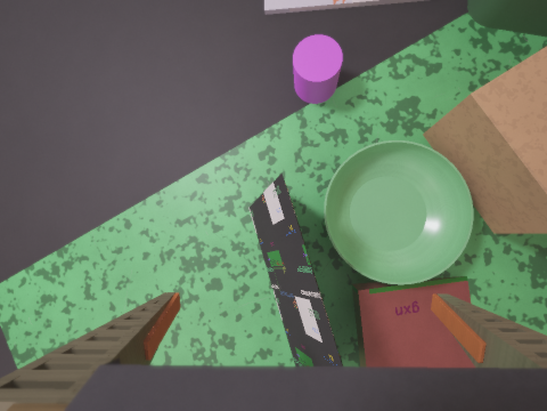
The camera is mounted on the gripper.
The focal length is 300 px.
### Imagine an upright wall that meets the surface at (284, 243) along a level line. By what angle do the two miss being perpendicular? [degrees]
68 degrees.

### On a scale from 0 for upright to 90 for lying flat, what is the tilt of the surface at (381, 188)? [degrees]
90 degrees.

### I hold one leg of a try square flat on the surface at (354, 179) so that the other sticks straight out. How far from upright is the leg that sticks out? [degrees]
32 degrees.

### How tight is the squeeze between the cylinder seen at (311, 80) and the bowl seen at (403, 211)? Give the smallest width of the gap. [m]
0.050 m.

